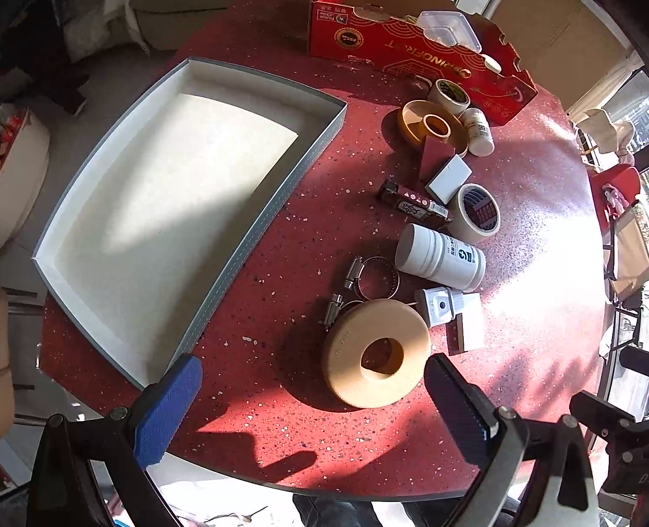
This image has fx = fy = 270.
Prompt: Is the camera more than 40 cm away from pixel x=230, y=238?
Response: Nope.

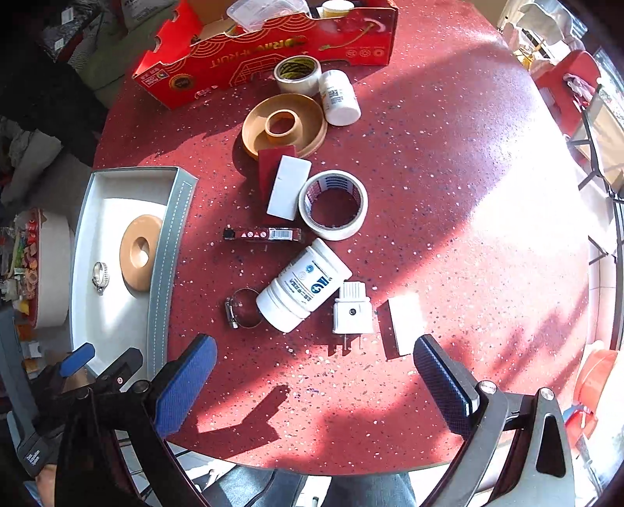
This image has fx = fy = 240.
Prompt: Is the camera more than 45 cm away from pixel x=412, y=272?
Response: Nope.

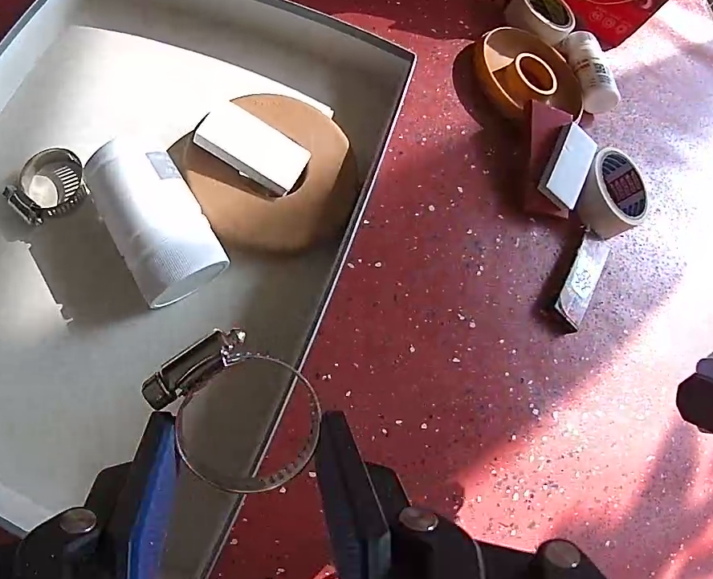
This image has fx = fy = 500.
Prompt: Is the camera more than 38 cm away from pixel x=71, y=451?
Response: Nope.

